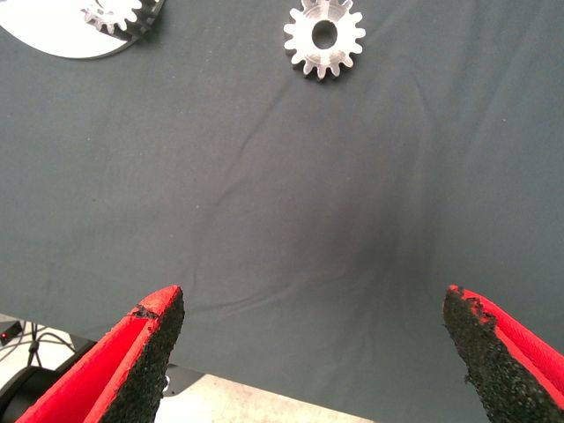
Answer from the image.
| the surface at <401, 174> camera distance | 260 millimeters |
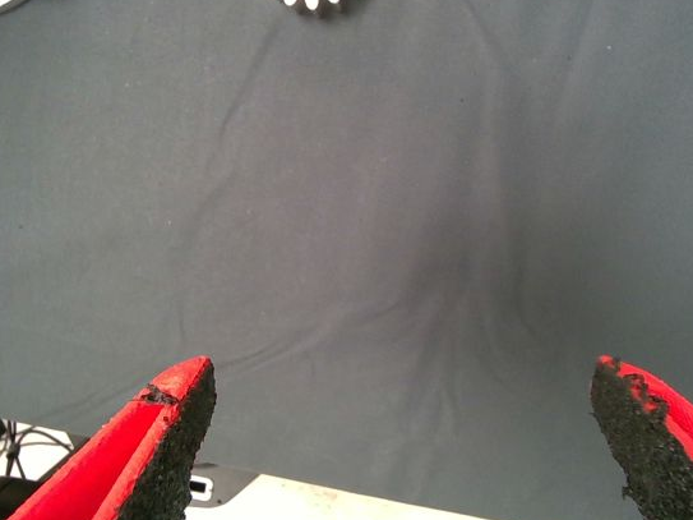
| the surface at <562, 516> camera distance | 325 millimeters |
